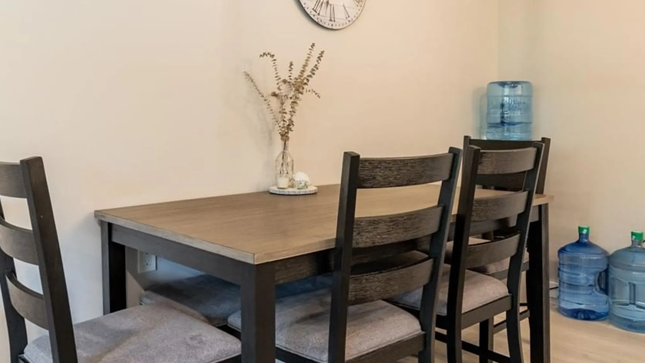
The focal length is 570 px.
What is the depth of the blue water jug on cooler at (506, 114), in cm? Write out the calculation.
Edge pixels: (509, 80), (509, 140)
Real span ≈ 35.8 cm
Span in pixels = 140 - 80 = 60 px
Distance = focal length * real span / span in pixels = 570 * 35.8 / 60 = 340.1 cm
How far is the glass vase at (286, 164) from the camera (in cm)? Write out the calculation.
Edge pixels: (285, 140), (285, 189)
Real span ≈ 19.8 cm
Span in pixels = 189 - 140 = 49 px
Distance = focal length * real span / span in pixels = 570 * 19.8 / 49 = 230.3 cm
